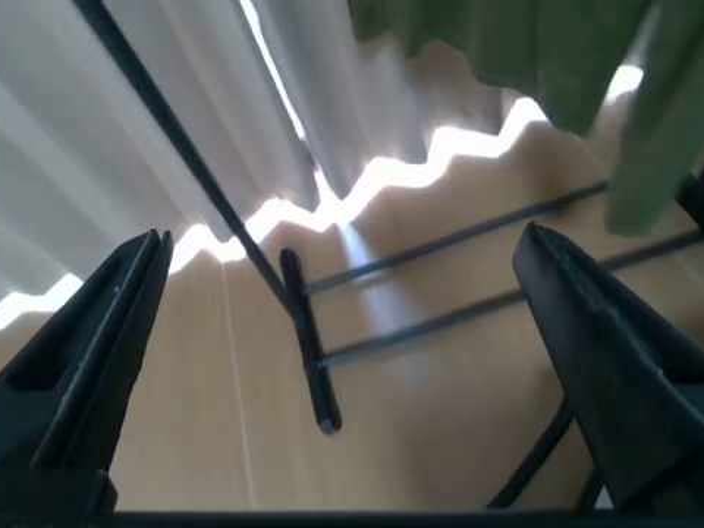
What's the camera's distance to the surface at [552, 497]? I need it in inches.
26.9 inches
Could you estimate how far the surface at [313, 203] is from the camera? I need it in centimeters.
98.3 centimeters
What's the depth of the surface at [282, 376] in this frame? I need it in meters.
0.866 meters
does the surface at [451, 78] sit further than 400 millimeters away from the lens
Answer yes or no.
yes
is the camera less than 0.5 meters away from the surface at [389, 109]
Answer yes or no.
no
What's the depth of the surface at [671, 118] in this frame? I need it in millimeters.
408 millimeters
